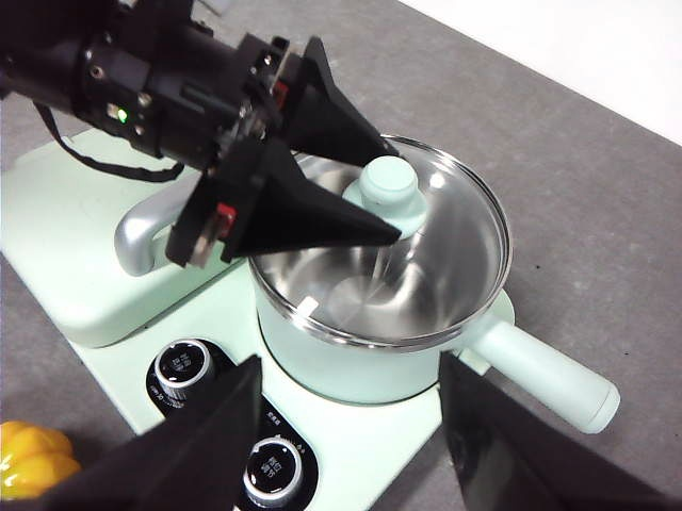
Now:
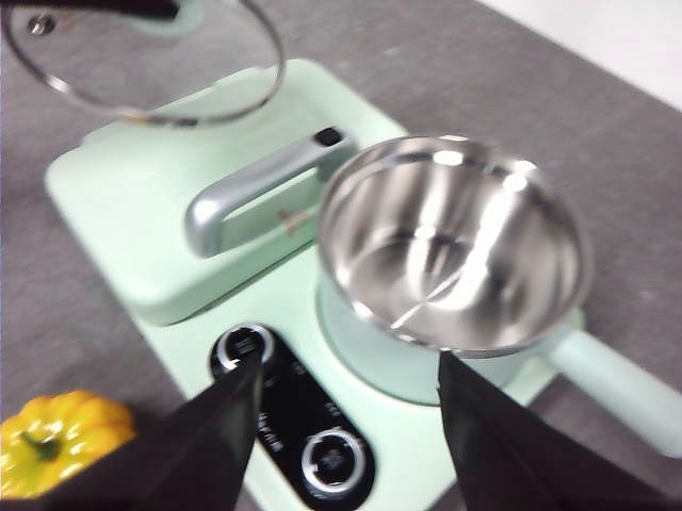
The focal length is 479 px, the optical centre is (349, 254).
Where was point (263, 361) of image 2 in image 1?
[200, 376]
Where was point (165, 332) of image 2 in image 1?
[101, 354]
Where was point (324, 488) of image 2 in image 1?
[264, 496]
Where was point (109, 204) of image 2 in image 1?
[38, 228]
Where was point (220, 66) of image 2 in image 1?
hidden
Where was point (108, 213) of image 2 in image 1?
[37, 237]
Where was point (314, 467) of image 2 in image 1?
[254, 477]
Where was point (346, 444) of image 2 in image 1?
[286, 451]
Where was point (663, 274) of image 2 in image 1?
[595, 264]
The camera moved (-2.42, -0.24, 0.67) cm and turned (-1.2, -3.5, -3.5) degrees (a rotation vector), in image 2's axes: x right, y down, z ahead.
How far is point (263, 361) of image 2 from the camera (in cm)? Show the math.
Match in image 1: (200, 376)
Lens distortion: small
Corrected for the turn = (200, 376) rotated by (1.2, 3.5, 3.5) degrees = (225, 355)
Parallax in x = 225 - 263 = -38 px
Pixels from centre = 225 - 349 = -124 px
Depth = (focal length * move right - pixels from centre * move ahead) / parallax = (479 * (-2.42) - (-124) * 0.67) / (-38) = (-1159.18 - (-83.08)) / (-38) = -1076.1 / (-38) = 28.3 cm
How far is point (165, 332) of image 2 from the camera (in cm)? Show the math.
Match in image 1: (101, 354)
Lens distortion: small
Corrected for the turn = (101, 354) rotated by (1.2, 3.5, 3.5) degrees = (133, 327)
Parallax in x = 133 - 165 = -32 px
Pixels from centre = 133 - 349 = -216 px
Depth = (focal length * move right - pixels from centre * move ahead) / parallax = (479 * (-2.42) - (-216) * 0.67) / (-32) = (-1159.18 - (-144.72)) / (-32) = -1014.46 / (-32) = 31.7 cm
